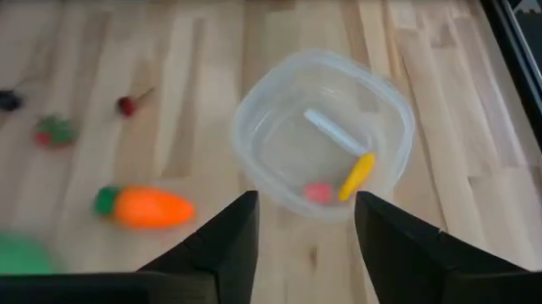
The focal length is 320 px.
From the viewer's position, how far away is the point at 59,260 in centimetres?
31.7

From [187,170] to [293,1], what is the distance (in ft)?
0.936

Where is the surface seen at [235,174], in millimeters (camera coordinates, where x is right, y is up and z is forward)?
(-38, -24, 349)

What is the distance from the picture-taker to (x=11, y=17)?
17.54 inches

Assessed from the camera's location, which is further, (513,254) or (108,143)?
(108,143)

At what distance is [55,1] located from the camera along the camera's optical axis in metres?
0.457

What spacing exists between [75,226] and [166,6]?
0.310 m

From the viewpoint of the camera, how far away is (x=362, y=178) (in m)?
0.335

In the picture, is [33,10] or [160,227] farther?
[33,10]

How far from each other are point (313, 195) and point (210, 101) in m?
0.167

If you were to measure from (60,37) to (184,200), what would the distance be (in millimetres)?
300

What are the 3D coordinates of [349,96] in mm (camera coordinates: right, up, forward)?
(96, 68, 382)

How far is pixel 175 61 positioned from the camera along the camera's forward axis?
16.24 inches

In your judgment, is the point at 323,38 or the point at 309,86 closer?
the point at 309,86

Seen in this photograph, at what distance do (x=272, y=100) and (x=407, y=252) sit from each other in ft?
1.051

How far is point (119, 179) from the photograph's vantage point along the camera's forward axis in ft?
1.147

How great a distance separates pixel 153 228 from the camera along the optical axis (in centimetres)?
32.4

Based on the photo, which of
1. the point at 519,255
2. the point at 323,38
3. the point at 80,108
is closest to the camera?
the point at 519,255

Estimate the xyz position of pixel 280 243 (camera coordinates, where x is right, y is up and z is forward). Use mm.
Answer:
(10, -92, 319)

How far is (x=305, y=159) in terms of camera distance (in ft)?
1.154

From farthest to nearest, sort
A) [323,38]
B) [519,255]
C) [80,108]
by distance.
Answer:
1. [323,38]
2. [80,108]
3. [519,255]

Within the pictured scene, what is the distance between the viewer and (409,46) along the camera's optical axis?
41.7 centimetres

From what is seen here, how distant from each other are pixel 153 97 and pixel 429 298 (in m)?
0.384
